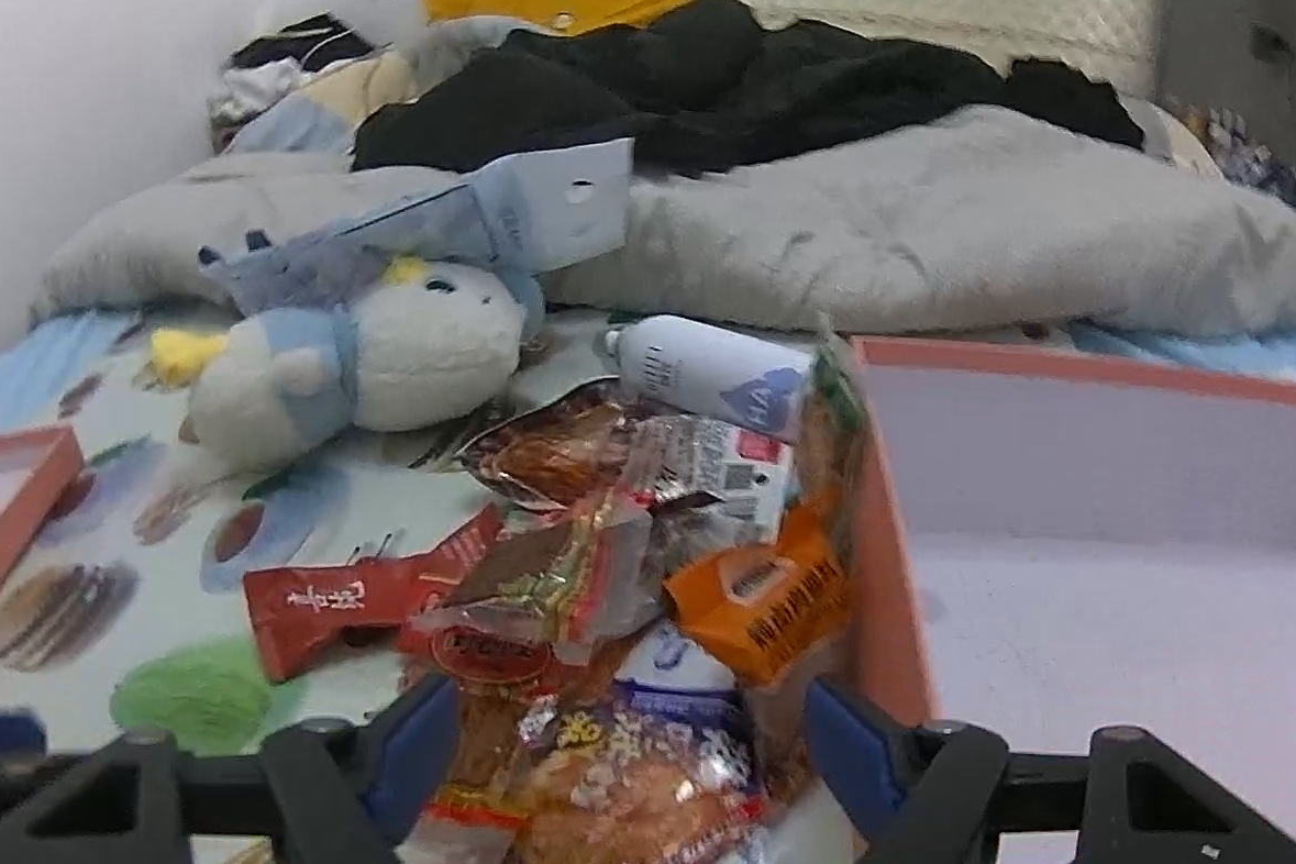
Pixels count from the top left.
Please tell me the depth of the orange snack packet as seen from the camera. Reply in plain English.
The camera depth at the orange snack packet is 11.8 inches.
Please tell me the depth of the blue-and-white plush toy as seen from the camera. Reply in plain English.
The camera depth at the blue-and-white plush toy is 18.8 inches.
Please tell me the depth of the white bottle as seen from the camera. Reply in plain English.
The camera depth at the white bottle is 20.1 inches.
Please tell me the depth of the pink box at x=1225, y=564 as seen from the camera. Reply in plain English.
The camera depth at the pink box at x=1225, y=564 is 15.7 inches.
What width must the gripper clear to close on the orange snack packet? Reply in plain English.
The span of the orange snack packet from edge to edge is 1.9 inches.
How far off is the white bottle at x=694, y=366 from the pink box at x=1225, y=564? Reply in plain English.
Straight-line distance, the pink box at x=1225, y=564 to the white bottle at x=694, y=366: 14.2 inches.
